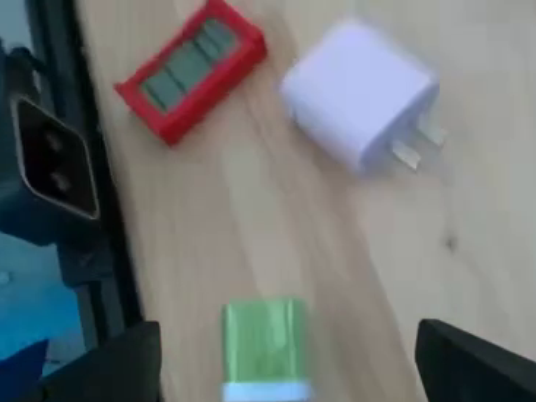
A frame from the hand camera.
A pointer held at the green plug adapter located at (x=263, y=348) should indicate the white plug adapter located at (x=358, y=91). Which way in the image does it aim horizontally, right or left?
right

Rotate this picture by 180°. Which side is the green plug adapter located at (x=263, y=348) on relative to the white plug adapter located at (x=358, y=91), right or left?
right

